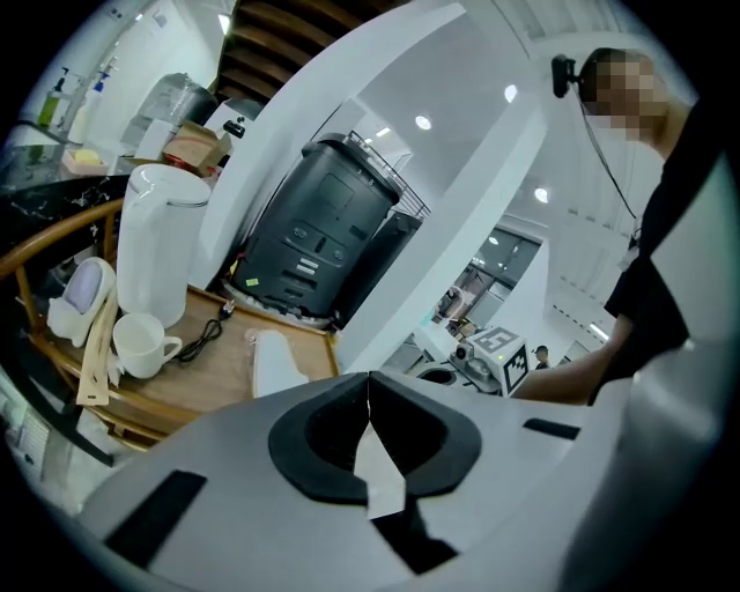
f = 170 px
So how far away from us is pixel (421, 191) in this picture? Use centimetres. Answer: 524.2 centimetres
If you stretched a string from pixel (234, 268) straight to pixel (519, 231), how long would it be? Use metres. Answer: 7.042 metres
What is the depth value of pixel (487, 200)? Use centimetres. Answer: 65.3 centimetres
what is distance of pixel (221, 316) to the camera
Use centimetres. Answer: 33.1 centimetres
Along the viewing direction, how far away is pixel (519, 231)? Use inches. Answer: 177.1 inches
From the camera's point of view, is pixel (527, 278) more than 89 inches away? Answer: yes
